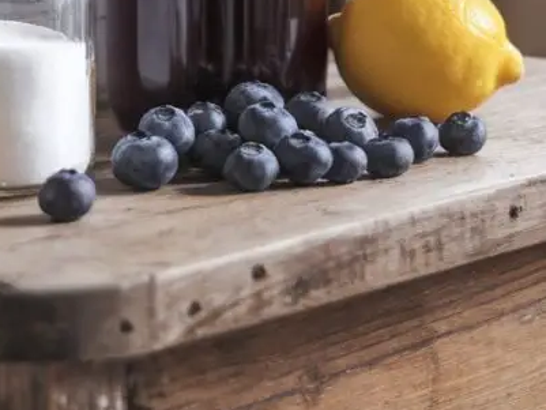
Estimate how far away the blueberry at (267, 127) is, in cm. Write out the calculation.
Endpoints: (237, 127), (298, 127)
True size: about 2.1 cm
Size in the image = 298 - 237 = 61 px
Focal length: about 2920 px
Distance from the camera = focal length * true size / size in the image = 2920 * 2.1 / 61 = 100.5 cm
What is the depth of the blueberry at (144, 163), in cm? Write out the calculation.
Endpoints: (110, 163), (178, 163)
True size: about 2.3 cm
Size in the image = 178 - 110 = 68 px
Distance from the camera = focal length * true size / size in the image = 2920 * 2.3 / 68 = 98.8 cm
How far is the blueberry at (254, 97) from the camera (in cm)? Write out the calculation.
Endpoints: (226, 119), (282, 96)
True size: about 2.2 cm
Size in the image = sqrt((282 - 226)^2 + (119 - 96)^2) = 61 px
Distance from the camera = focal length * true size / size in the image = 2920 * 2.2 / 61 = 105.3 cm
